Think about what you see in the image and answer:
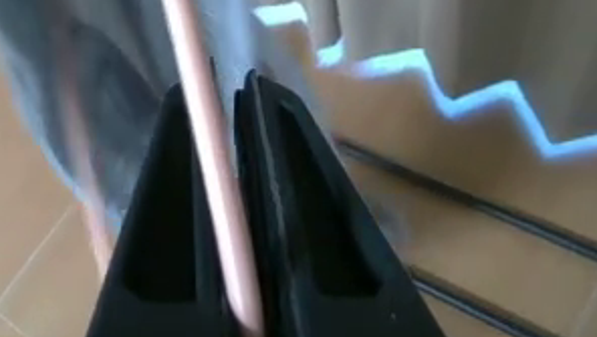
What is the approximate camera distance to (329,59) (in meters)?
1.213

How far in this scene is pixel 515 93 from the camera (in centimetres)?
112.9

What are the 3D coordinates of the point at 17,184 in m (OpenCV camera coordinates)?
(-0.540, 0.033, 1.196)

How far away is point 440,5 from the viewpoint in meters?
0.940

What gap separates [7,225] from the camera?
1.170 metres

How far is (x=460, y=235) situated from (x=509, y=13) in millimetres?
342

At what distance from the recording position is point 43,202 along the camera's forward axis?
1177mm

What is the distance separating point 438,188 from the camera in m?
1.093

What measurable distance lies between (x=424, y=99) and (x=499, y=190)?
0.634 feet

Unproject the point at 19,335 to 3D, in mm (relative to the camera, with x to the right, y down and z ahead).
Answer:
(-482, 293, 1089)

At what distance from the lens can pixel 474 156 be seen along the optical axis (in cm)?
110.7

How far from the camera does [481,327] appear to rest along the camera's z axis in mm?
1004

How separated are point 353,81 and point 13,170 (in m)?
0.671

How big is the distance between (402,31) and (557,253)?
0.404m

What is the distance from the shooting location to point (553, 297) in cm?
101.0

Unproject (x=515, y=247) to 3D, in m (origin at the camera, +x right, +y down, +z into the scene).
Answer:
(0.314, 0.114, 1.043)

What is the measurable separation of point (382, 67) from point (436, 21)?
21.4cm

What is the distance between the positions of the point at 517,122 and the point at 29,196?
0.867m
